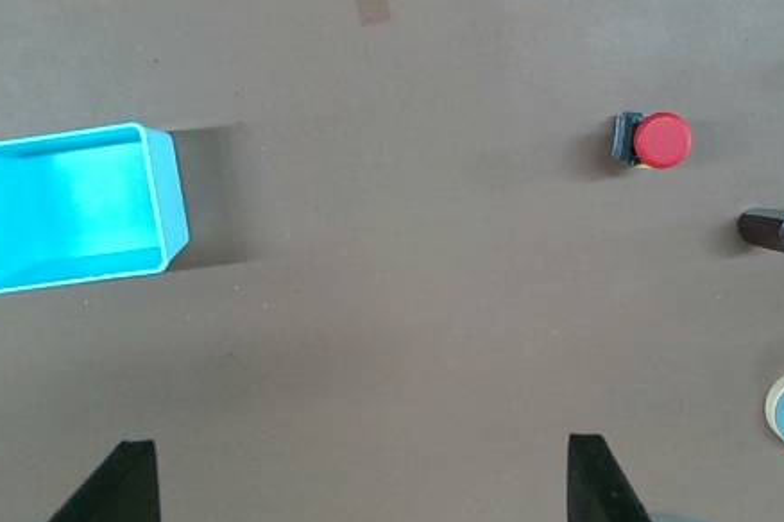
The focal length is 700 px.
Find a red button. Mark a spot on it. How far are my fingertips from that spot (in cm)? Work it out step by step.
Where the fingertips would meet: pixel (366, 453), depth ≈ 16.4 cm
Red button: pixel (661, 143), depth ≈ 47.0 cm
Forward = object depth − fingertip depth = 47.0 − 16.4 = 30.6 cm
Right of the fingertips ≈ 18.1 cm
Down from the fingertips ≈ -9.5 cm
Distance = √(forward² + right² + down²) = √(30.6² + 18.1² + (-9.5)²) = 36.8 cm
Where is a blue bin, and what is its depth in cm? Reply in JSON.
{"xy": [79, 206], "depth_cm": 56.0}
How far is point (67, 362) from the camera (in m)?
0.58
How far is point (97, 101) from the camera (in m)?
0.55
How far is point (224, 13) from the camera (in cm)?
54.0
